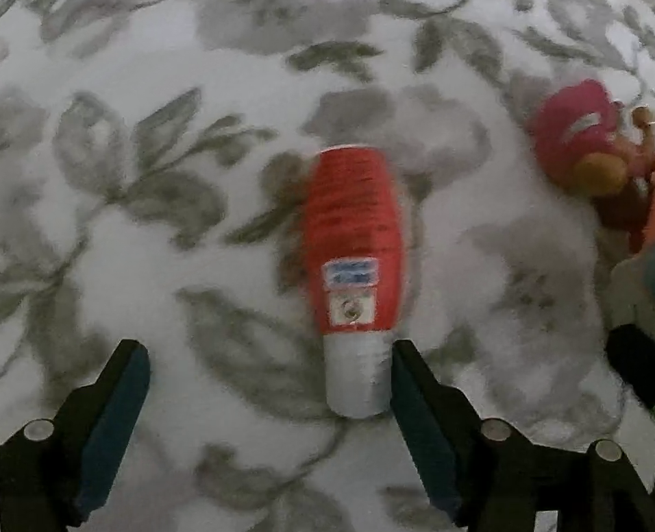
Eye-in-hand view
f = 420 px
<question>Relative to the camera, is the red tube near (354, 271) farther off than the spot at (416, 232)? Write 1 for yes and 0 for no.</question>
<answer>0</answer>
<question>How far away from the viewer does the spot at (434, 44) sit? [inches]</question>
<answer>6.0 in</answer>
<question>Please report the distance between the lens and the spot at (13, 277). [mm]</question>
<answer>113 mm</answer>
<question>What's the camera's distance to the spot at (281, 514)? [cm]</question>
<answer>11.3 cm</answer>
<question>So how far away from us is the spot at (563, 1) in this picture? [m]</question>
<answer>0.174 m</answer>
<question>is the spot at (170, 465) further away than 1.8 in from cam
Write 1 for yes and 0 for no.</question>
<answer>1</answer>
